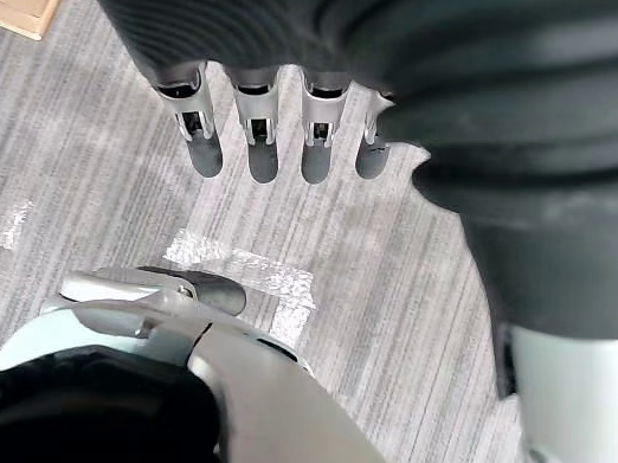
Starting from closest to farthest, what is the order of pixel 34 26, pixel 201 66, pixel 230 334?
pixel 201 66 → pixel 230 334 → pixel 34 26

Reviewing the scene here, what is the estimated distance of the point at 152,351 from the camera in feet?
0.451

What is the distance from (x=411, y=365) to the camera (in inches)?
23.94

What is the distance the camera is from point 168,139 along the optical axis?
1.809 feet

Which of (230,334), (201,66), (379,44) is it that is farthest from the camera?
(230,334)

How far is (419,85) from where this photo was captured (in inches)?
2.29

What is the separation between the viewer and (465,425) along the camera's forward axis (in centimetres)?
62.5

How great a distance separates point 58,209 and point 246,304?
31.6 centimetres

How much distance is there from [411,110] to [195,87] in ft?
0.271

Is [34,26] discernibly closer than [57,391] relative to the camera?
No

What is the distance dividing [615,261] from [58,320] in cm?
18.9

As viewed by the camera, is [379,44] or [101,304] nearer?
[379,44]

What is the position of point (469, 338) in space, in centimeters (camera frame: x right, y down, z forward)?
(27.6, 18.5, 62.6)

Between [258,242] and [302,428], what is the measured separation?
0.470 m

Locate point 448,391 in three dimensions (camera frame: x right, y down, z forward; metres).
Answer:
(0.238, 0.275, 0.620)

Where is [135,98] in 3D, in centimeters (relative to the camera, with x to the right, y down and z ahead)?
(-26.6, -20.3, 54.2)

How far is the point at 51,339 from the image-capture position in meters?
0.146

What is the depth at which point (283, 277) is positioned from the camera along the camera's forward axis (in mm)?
574

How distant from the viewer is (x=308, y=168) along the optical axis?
0.634 feet

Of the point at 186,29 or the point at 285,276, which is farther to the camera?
the point at 285,276

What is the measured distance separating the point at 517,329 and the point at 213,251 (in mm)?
526

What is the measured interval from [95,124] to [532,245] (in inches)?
24.37

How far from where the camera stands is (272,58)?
0.272 ft
